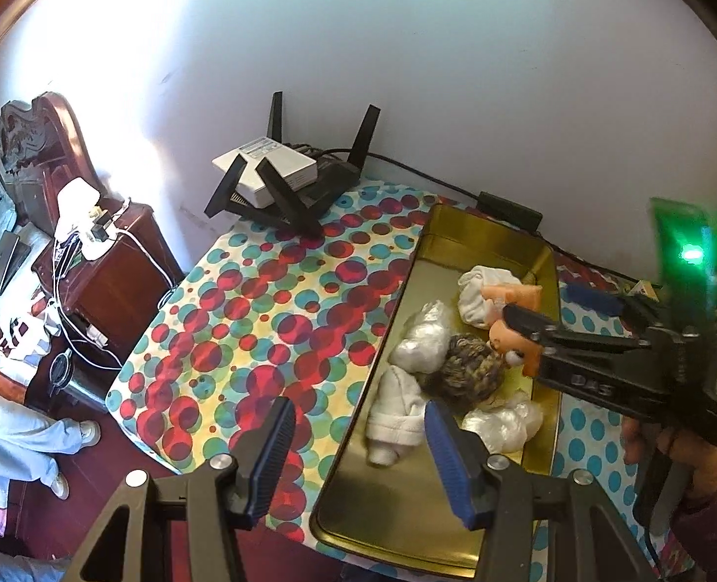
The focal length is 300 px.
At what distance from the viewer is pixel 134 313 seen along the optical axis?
2.545 feet

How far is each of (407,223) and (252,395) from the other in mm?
273

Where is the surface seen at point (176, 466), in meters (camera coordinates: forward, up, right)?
(0.190, -0.145, -0.157)

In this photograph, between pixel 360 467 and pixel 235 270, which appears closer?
pixel 360 467

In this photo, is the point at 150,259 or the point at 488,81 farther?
the point at 150,259

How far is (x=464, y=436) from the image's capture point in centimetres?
8.7

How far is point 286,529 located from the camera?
171mm

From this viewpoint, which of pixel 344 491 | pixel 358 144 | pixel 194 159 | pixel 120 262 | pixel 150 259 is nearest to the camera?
pixel 344 491

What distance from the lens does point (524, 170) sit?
347 mm

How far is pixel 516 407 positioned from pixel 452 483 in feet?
0.560

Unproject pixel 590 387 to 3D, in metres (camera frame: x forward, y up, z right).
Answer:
(0.111, -0.044, 0.115)

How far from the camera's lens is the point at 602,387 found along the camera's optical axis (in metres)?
0.105

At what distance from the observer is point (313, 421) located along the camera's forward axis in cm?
22.8

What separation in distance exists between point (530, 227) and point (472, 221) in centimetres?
14.9

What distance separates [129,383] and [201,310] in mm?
113

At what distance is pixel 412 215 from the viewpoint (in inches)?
15.32

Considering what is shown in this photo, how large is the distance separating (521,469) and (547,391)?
191mm

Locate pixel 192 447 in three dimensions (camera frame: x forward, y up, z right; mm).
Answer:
(203, -129, -143)

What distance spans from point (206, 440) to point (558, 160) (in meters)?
0.508

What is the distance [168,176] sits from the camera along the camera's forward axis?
23.96 inches

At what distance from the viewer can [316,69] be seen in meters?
0.340

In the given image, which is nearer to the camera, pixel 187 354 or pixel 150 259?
pixel 187 354

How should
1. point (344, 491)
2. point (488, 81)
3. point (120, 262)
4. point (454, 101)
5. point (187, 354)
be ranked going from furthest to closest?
1. point (120, 262)
2. point (454, 101)
3. point (488, 81)
4. point (187, 354)
5. point (344, 491)
